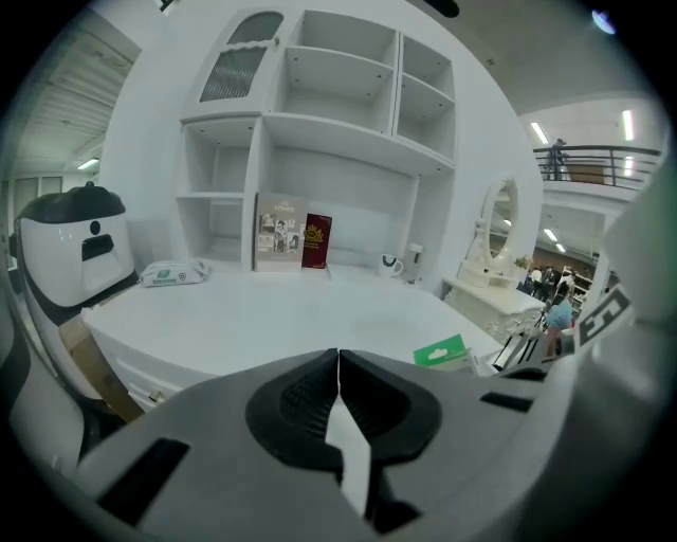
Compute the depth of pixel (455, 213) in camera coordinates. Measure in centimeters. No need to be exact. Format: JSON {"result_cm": 81}
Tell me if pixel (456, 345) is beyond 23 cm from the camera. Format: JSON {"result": false}
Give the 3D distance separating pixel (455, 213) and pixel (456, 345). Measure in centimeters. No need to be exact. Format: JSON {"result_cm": 98}
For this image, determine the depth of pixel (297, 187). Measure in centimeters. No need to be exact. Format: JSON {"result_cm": 65}
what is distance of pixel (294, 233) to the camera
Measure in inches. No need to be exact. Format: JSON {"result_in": 22}
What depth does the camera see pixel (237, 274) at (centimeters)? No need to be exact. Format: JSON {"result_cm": 48}
